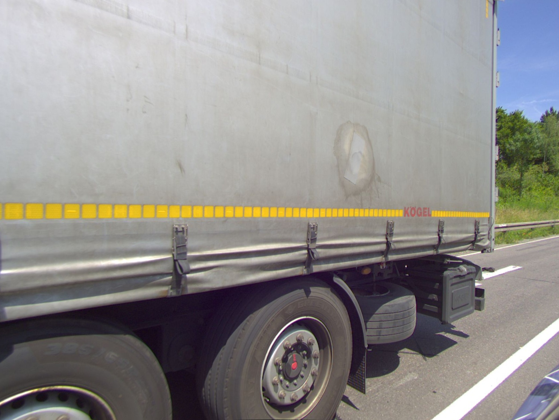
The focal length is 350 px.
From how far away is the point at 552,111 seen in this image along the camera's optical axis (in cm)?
6616

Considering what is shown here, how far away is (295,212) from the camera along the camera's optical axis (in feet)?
6.69

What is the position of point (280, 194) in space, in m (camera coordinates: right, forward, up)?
(0.00, 1.65, 0.07)

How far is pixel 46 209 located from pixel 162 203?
422mm

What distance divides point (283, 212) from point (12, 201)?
4.14ft

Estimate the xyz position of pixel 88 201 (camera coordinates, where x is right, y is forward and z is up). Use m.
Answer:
(-0.70, 1.27, 0.03)

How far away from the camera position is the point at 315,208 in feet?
7.04

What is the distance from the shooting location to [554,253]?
448 inches

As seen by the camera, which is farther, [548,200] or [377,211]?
[548,200]

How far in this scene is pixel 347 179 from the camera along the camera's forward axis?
6.11ft

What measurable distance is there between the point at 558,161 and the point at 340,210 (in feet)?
223

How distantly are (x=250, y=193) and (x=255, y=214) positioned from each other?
380mm

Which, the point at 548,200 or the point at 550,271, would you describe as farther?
the point at 548,200

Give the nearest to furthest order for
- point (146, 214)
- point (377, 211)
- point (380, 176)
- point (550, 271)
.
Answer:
point (146, 214)
point (380, 176)
point (377, 211)
point (550, 271)

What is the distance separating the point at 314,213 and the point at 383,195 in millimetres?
597

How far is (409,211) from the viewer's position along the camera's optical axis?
8.76 feet

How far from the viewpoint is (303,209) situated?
211cm

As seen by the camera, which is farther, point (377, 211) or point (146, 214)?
point (377, 211)

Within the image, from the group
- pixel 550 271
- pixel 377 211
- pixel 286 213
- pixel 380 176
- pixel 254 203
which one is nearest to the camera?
pixel 254 203

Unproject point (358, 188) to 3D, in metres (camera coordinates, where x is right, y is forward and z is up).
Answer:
(0.47, 2.05, 0.13)

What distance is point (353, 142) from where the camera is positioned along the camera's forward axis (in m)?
2.02

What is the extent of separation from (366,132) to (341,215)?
552mm

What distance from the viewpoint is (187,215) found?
1.61 meters
